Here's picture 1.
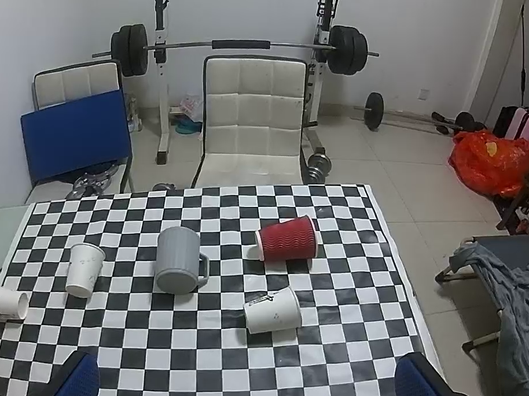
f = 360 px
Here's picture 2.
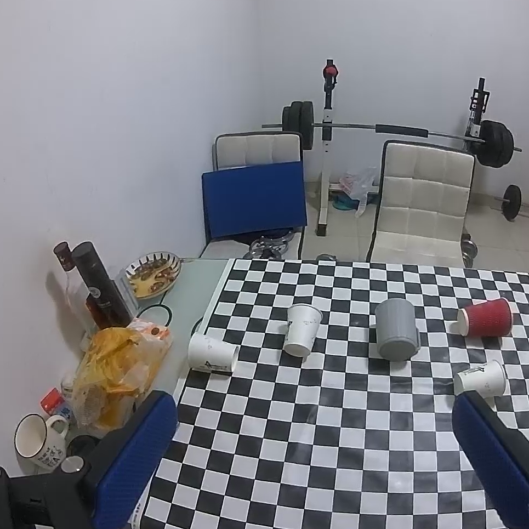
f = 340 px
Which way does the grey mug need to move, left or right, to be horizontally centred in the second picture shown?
left

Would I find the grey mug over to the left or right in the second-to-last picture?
left

